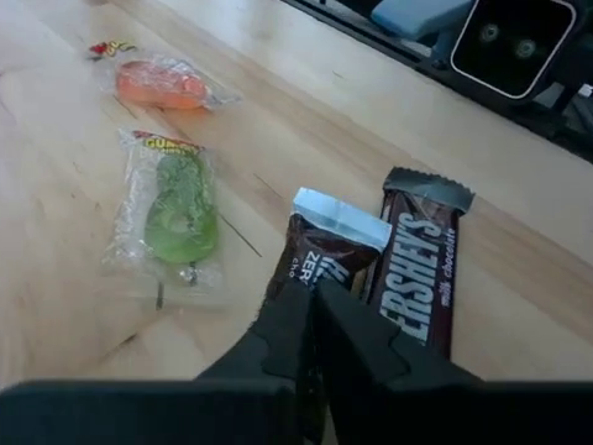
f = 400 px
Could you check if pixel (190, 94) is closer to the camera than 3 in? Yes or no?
No.
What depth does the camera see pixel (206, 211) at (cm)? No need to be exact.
The camera is 14 cm from pixel (206, 211).
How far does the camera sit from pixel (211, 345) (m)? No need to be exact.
The depth is 0.11 m.
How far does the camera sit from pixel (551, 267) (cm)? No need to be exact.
Maybe 14 cm.
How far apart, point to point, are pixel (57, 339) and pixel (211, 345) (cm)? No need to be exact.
The distance is about 4 cm.
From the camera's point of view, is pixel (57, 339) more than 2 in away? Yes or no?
Yes.
